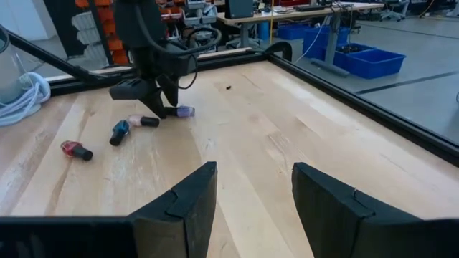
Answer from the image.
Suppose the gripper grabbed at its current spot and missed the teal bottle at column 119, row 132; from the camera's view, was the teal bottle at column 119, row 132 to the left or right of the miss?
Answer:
left
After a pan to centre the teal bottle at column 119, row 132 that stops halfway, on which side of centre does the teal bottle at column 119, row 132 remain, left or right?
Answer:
left
